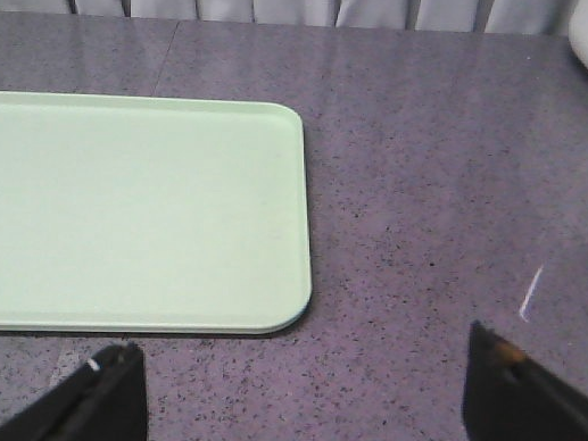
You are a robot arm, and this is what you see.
Do we move right or left to line up with the tray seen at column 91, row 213? Left
How far forward until the jaws are level with the tray? No need to be exact. About 290 mm
